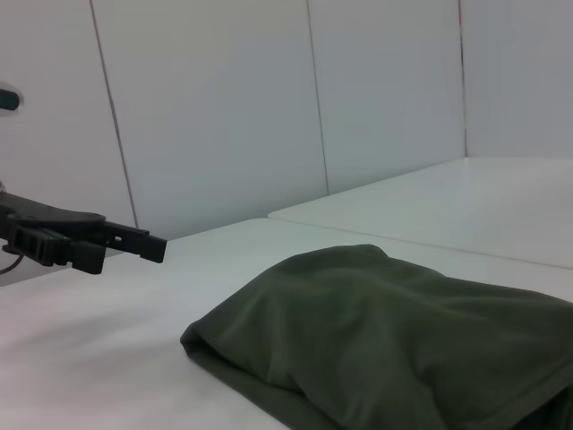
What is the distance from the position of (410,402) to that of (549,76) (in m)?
1.005

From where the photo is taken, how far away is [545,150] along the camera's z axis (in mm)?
1171

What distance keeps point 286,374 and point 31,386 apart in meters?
0.225

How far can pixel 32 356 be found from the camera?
512mm

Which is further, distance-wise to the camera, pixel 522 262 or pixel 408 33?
pixel 408 33

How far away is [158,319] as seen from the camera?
55.8 cm

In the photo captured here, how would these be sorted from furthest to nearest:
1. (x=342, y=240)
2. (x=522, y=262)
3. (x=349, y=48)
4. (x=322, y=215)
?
(x=349, y=48)
(x=322, y=215)
(x=342, y=240)
(x=522, y=262)

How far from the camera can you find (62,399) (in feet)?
1.385

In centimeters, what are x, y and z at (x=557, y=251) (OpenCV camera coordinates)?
(29.0, 3.8, 59.8)

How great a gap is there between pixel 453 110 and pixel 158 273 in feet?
2.816

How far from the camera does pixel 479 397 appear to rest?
320 millimetres

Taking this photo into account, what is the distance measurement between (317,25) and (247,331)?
78.4cm

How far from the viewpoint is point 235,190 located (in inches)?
39.74

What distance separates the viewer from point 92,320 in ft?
1.914

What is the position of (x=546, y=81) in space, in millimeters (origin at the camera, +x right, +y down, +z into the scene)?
(524, -279, 1128)

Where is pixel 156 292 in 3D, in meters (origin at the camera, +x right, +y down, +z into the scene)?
(-0.161, 0.090, 0.645)

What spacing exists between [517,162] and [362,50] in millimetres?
412

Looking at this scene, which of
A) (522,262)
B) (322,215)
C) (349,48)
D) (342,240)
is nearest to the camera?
(522,262)

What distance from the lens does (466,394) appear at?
0.322 m

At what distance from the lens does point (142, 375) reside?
0.441 m

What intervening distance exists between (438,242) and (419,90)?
628 mm

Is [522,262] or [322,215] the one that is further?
[322,215]

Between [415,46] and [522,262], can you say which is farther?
[415,46]
